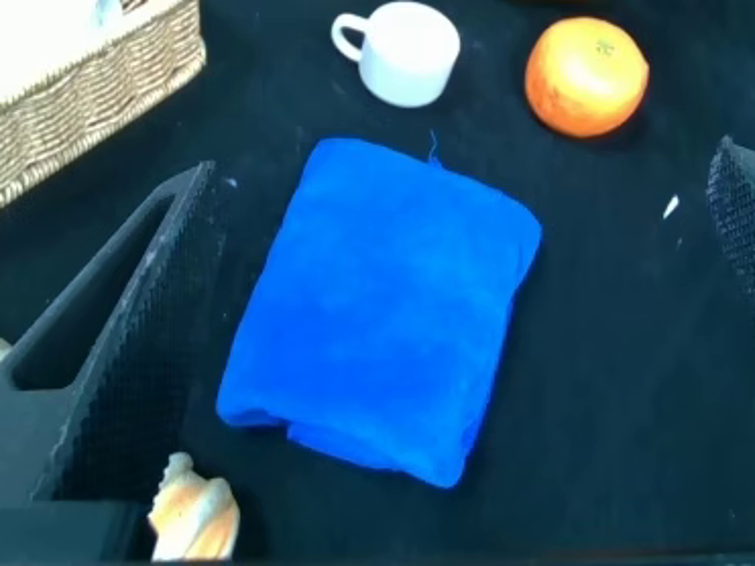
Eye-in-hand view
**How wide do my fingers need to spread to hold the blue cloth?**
114 millimeters

